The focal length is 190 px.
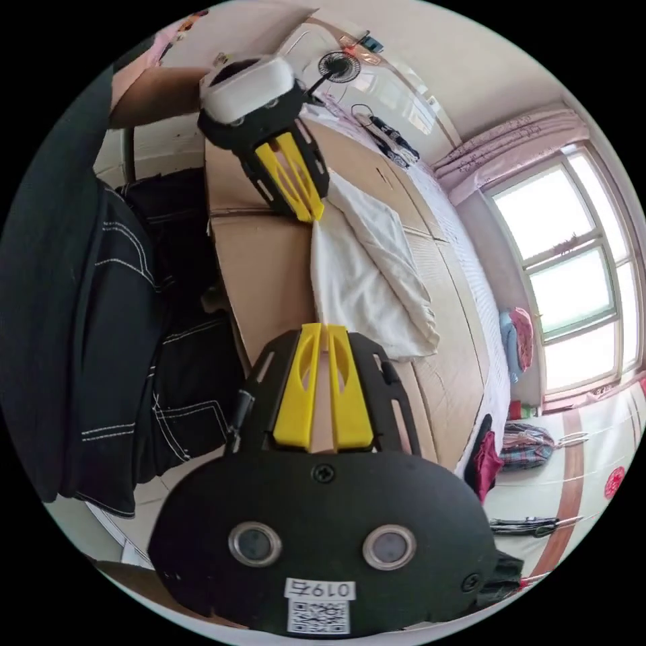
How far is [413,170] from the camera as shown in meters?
1.124

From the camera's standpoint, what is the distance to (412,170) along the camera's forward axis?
43.38 inches

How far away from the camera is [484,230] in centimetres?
162.5

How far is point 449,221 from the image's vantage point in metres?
1.262

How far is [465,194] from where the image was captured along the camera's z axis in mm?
1626

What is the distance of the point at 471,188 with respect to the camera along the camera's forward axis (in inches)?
60.12

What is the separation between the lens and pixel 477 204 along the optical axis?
1.585 m
